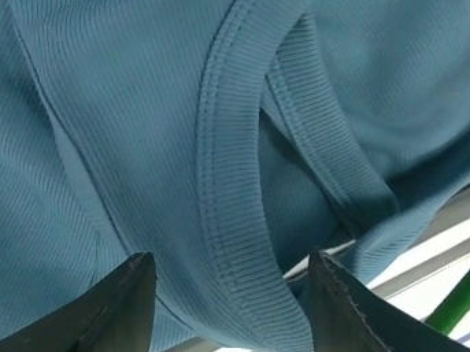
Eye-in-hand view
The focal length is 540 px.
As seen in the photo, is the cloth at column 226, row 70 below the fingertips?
no

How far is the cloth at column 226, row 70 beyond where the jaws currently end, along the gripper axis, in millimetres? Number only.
48

